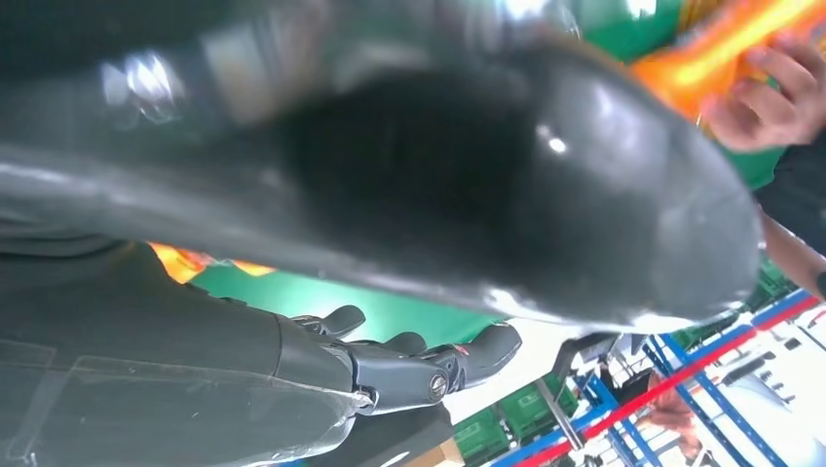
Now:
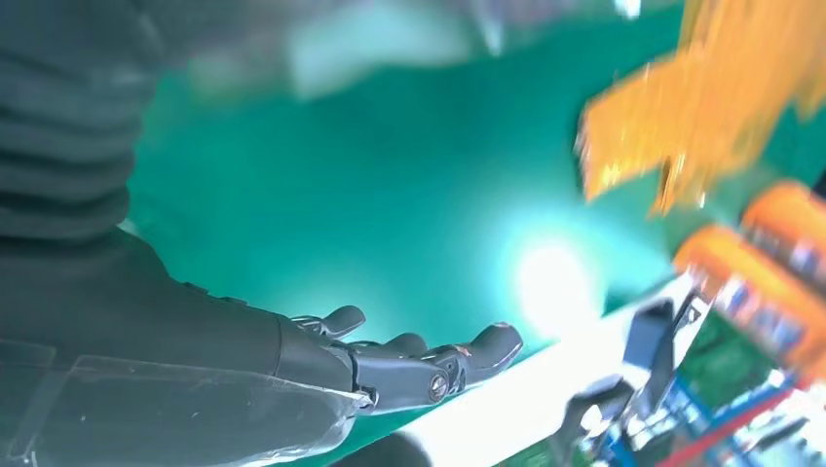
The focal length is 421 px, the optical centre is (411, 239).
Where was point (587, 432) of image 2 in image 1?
[575, 371]
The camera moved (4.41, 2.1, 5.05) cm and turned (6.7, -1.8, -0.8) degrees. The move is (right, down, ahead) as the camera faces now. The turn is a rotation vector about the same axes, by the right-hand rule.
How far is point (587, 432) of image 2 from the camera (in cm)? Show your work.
In image 1: (575, 371)
Lens distortion: small
Without the rotation = (575, 371) rotated by (-6.7, 1.8, 0.8) degrees = (596, 432)
Parallax in x = 596 - 587 = 9 px, too small to triangulate
Depth: about 93.5 cm
